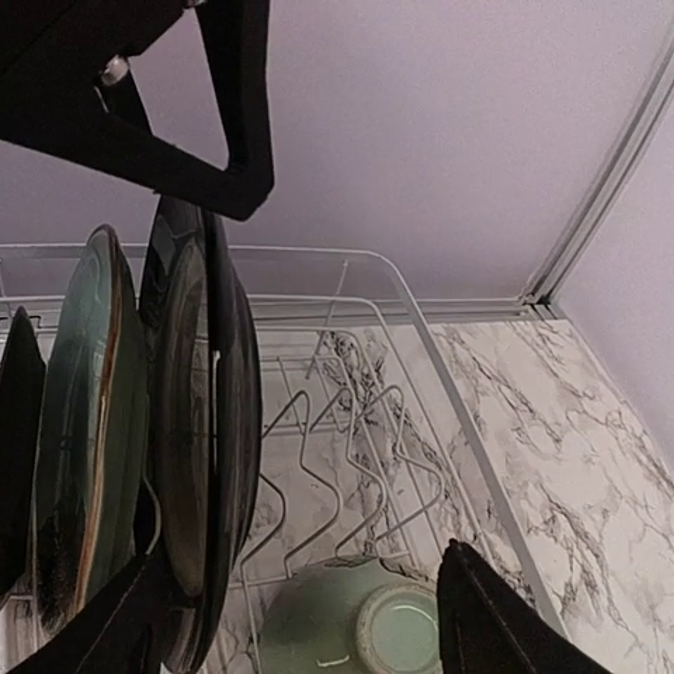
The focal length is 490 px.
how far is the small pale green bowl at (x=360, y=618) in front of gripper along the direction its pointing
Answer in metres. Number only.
0.059
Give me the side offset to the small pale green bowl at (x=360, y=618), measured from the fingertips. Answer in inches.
1.2 right
